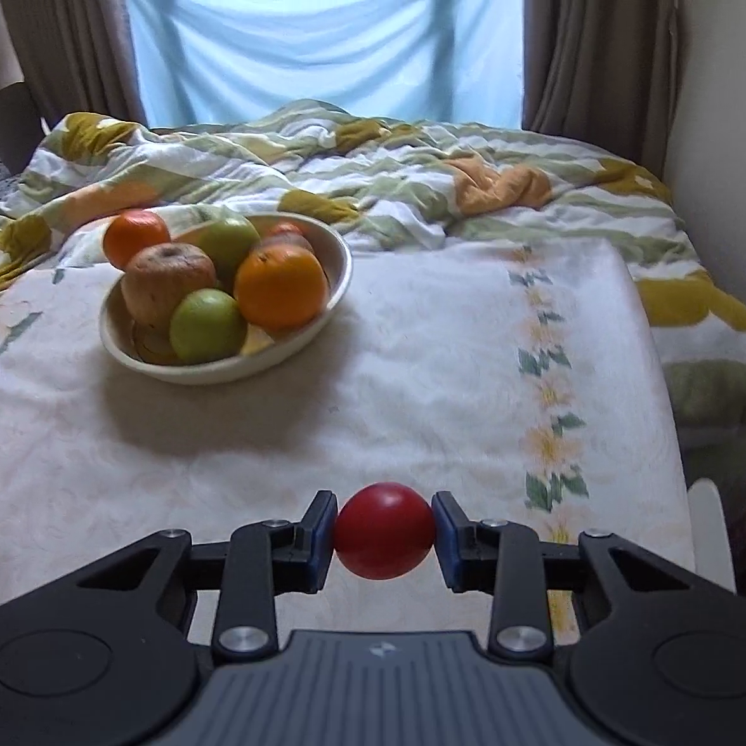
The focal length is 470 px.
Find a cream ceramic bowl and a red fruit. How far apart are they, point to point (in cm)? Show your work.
Cream ceramic bowl: at (333, 255), depth ≈ 34.5 cm
Red fruit: at (386, 525), depth ≈ 11.9 cm
Gap across the image ≈ 14.0 cm
Depth gap = 34.5 - 11.9 = 22.6 cm
Distance = √(gap across the image² + depth gap²) = √(14.0² + 22.6²) = 26.6 cm
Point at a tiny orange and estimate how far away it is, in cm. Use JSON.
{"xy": [136, 230], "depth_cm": 31.2}
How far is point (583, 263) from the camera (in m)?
0.360
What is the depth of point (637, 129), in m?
1.059
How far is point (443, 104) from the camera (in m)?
1.287
